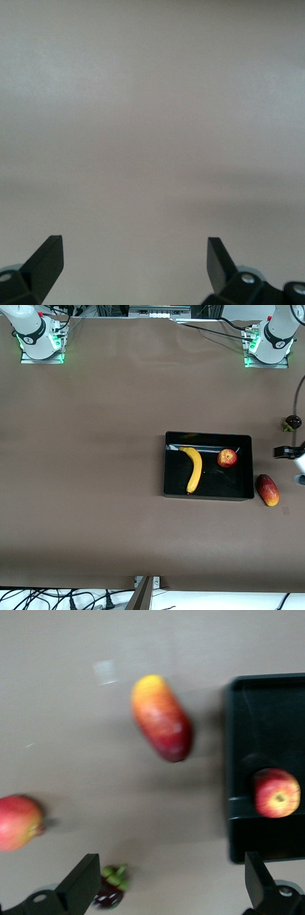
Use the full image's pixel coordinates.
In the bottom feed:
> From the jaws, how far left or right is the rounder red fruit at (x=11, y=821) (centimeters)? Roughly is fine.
left: 24
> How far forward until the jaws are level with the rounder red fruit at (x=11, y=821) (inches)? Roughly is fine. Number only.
7
